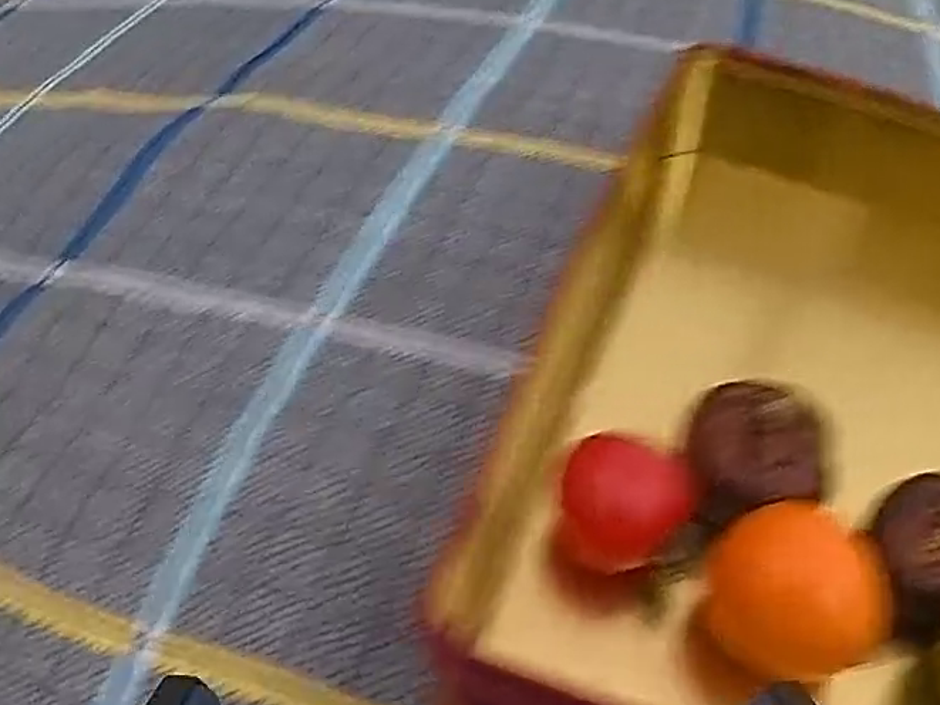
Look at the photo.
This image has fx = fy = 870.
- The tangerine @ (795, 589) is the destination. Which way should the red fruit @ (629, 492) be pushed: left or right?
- right
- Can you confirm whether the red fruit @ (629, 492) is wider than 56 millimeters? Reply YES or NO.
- NO
